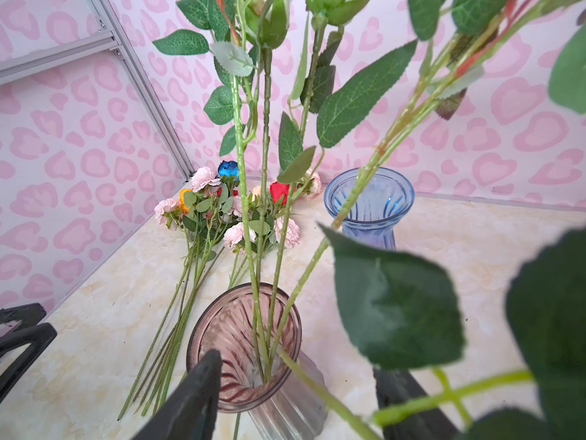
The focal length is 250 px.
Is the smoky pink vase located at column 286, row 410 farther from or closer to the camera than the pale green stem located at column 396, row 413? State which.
farther

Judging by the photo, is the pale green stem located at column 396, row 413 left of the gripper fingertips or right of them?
right

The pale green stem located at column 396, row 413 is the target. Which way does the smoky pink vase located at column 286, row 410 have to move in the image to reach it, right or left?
right

